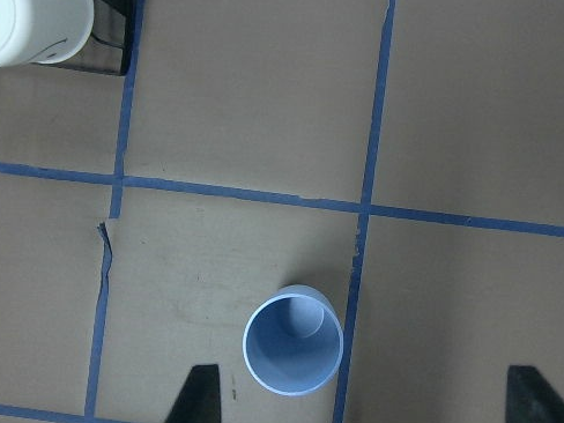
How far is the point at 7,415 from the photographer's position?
55.3 cm

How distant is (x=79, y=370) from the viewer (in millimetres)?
546

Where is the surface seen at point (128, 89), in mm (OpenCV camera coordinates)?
(-149, -119, 529)

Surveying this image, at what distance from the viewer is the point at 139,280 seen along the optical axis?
53.8 cm

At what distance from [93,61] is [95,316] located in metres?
0.25

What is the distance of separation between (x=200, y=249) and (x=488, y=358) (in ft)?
0.98

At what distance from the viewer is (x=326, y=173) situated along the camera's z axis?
519 millimetres

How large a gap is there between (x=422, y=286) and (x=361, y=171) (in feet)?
0.41

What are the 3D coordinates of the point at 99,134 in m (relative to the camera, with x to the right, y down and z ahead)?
(-0.177, -0.075, 0.534)

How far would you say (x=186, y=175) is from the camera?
0.53 meters

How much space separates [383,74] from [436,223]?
154 mm

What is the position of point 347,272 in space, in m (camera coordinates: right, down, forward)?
(0.064, 0.059, 0.522)

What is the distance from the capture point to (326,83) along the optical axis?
0.52m

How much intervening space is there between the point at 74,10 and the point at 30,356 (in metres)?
0.33

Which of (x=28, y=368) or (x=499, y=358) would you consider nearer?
(x=499, y=358)

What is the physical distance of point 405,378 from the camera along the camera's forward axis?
0.52 meters

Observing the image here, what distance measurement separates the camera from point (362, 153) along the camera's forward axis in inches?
20.29

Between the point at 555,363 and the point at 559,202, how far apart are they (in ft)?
0.51

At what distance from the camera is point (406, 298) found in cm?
51.9

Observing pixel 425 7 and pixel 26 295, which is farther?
pixel 26 295
